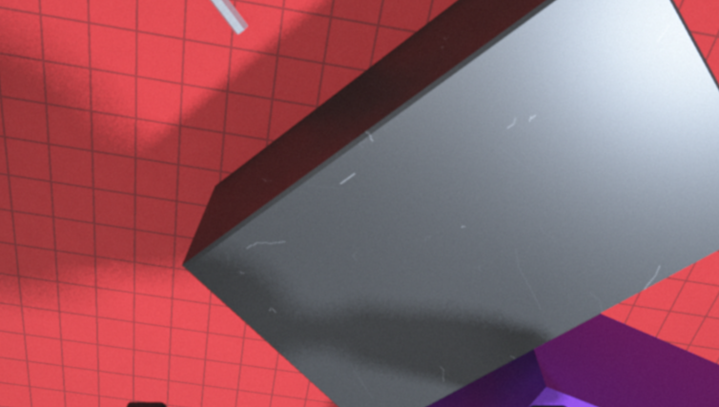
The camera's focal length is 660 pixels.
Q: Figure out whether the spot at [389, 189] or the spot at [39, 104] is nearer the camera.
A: the spot at [389, 189]
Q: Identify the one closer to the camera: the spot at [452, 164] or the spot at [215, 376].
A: the spot at [452, 164]
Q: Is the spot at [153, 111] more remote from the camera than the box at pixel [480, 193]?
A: yep
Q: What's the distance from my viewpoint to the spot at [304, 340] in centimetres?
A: 15.0 cm
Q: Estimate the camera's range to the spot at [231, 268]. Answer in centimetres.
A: 14.0 cm
